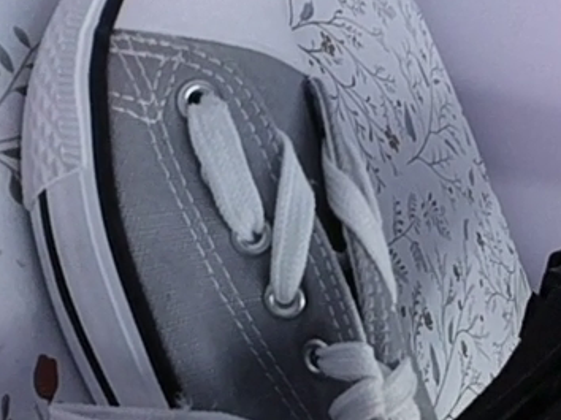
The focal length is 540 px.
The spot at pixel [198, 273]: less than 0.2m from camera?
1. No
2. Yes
2.
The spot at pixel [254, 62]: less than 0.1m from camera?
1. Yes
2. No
2.
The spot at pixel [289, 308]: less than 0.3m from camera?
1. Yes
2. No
1.
